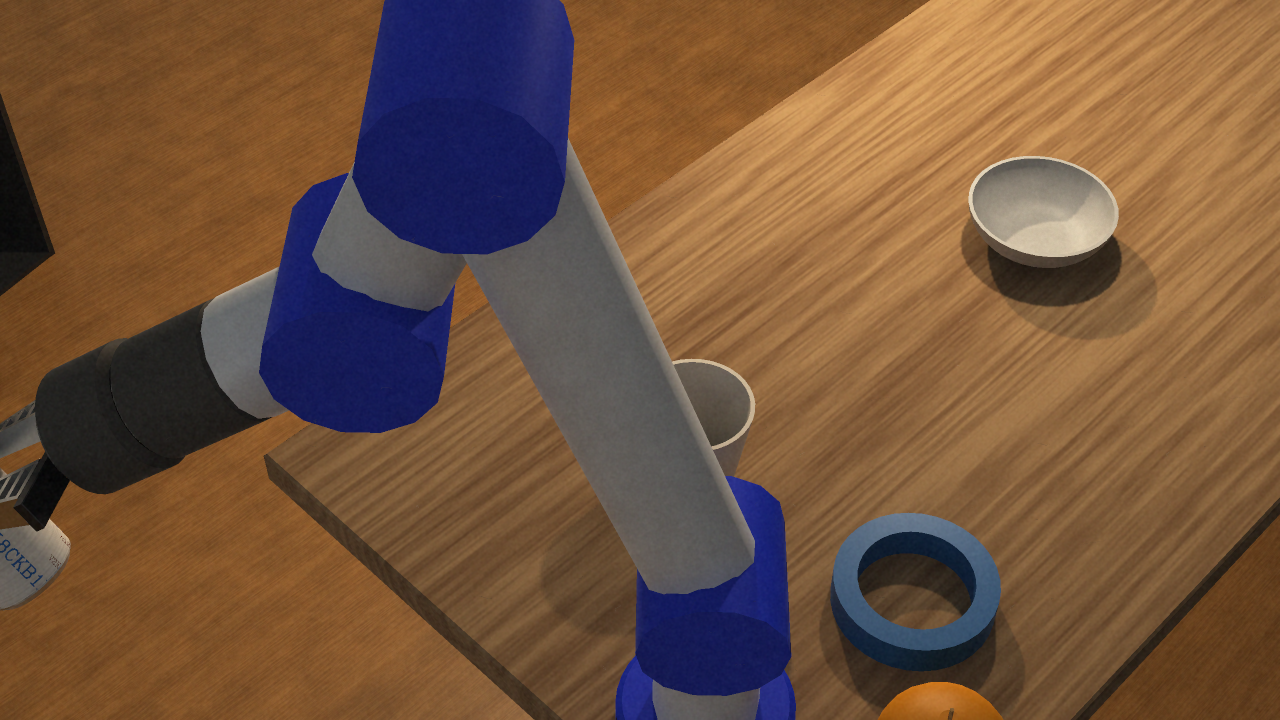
nearest pick (pixel column 421, row 339, pixel column 414, row 477) ... pixel column 421, row 339
camera-to-pixel column 74, row 545 distance (feet) ... 6.8
depth offset pixel column 38, row 603 relative to the bowl at column 1042, row 211 (feet) ... 2.1
closer to camera (pixel column 70, row 244 vs pixel column 1000, row 594) ... pixel column 1000, row 594
measured depth of pixel column 795, row 611 (feet) ... 3.7
